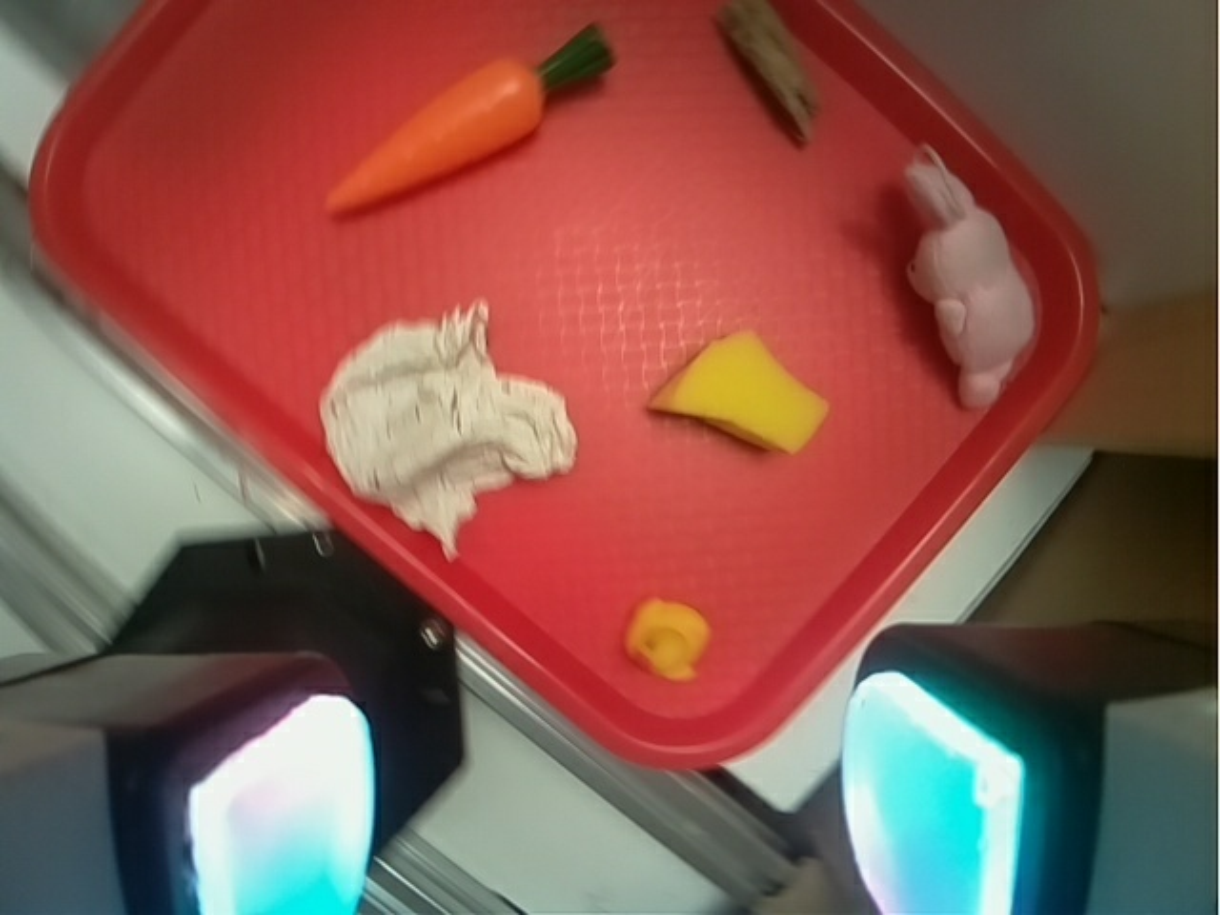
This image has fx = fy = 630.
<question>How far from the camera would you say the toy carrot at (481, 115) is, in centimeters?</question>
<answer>24.7 cm</answer>
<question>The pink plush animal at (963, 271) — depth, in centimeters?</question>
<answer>24.8 cm</answer>
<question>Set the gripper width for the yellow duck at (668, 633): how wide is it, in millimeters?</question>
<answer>32 mm</answer>
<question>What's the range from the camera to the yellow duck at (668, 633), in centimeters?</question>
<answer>26.2 cm</answer>
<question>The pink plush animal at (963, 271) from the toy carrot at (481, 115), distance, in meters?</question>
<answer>0.205 m</answer>
